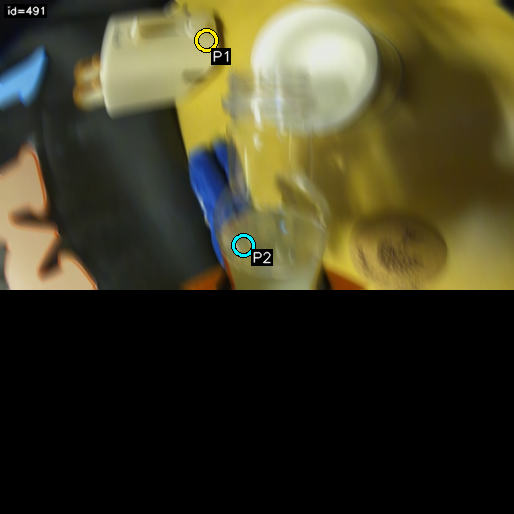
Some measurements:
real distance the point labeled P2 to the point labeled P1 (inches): 10.3
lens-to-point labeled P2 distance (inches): 3.2
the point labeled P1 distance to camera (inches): 9.3
